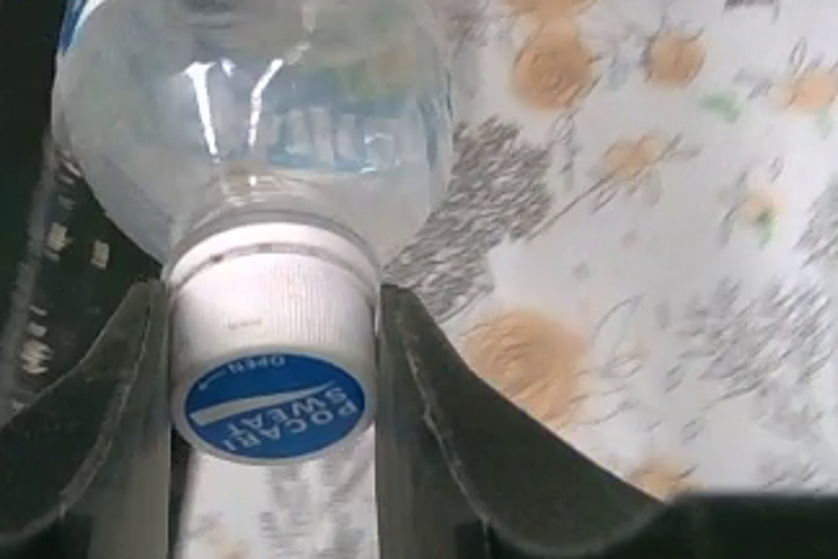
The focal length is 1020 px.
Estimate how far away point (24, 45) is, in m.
0.46
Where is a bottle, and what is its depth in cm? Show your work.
Position in the image: (254, 117)
Edge pixels: (60, 55), (443, 55)
Size in the image = 443 − 60 = 383 px
Actual size ≈ 6.2 cm
Distance = focal length × actual size ÷ size in the image = 1020 × 6.2 ÷ 383 = 16.5 cm
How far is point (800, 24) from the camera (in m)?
0.32
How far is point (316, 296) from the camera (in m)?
0.13
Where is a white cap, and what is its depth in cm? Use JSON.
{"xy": [272, 298], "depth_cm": 13.0}
